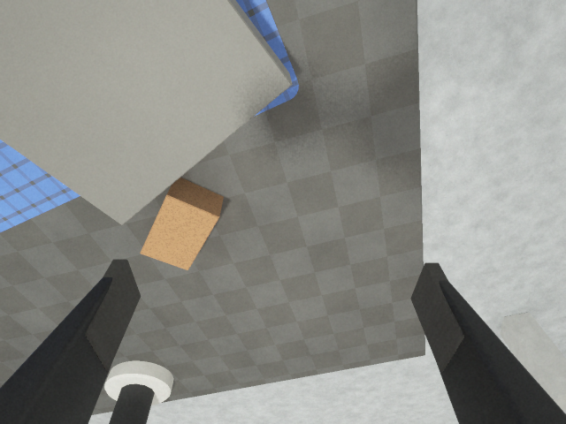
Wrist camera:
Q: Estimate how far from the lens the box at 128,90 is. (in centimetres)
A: 20.8 centimetres
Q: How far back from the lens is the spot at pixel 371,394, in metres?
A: 1.992 metres
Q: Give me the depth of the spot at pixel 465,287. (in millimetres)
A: 1446 millimetres
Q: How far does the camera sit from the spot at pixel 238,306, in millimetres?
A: 391 millimetres
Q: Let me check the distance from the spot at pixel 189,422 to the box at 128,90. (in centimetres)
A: 245.6 centimetres
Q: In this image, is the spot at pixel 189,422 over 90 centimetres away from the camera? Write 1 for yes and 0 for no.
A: 1
